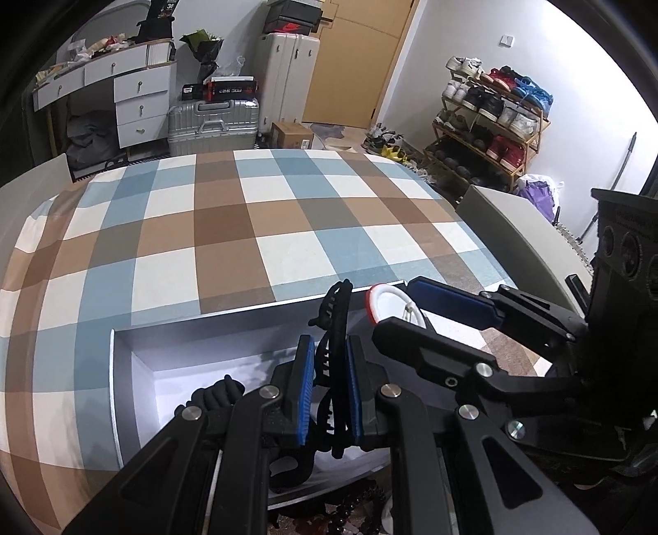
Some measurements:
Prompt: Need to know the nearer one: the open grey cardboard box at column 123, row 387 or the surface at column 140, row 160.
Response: The open grey cardboard box at column 123, row 387 sits closer.

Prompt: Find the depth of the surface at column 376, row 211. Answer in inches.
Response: The depth is 13 in.

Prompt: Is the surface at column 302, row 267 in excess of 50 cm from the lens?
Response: No.

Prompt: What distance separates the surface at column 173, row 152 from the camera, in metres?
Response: The camera is 0.97 m from the surface at column 173, row 152.

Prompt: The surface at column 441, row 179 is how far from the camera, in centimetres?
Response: 142 cm, roughly.

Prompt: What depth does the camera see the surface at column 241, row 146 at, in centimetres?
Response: Depth: 113 cm.

